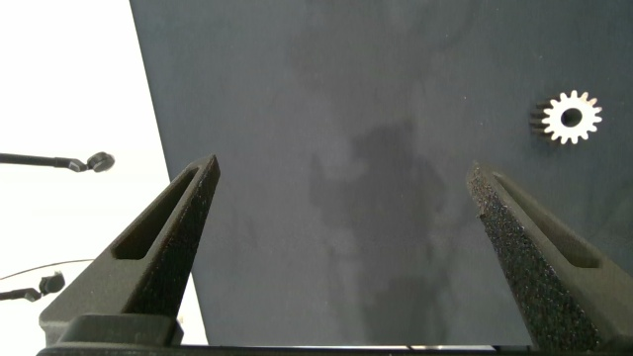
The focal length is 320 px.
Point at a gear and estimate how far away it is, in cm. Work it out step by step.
Location: (568, 120)
Opposite edges: (550, 101), (588, 133)
Span in pixels = √((588 − 550)² + (133 − 101)²) = 50 px
Actual span ≈ 4.0 cm
Distance from the camera = focal length × actual span / span in pixels = 320 × 4.0 / 50 = 25.6 cm
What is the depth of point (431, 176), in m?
0.32
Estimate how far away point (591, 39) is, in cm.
26.9
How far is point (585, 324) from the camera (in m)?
0.07
